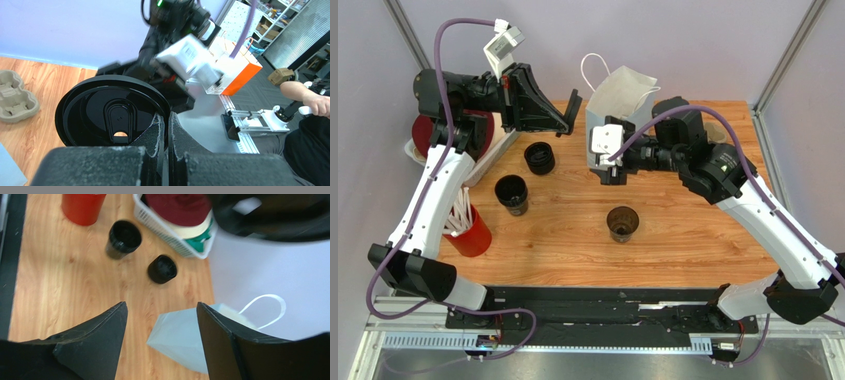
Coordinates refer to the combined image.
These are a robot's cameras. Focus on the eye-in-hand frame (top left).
[request] For this image, determine the depth of the grey pulp cup tray seen at x=15, y=96.
[reply] Around 55.8 centimeters
[request] For this image, determine the depth of the point at x=309, y=86.
[reply] Around 87.0 centimeters
[request] For this image, determine the depth of the point at x=282, y=137.
[reply] Around 104.4 centimeters
[request] For this image, determine the depth of the point at x=152, y=133.
[reply] Around 9.3 centimeters
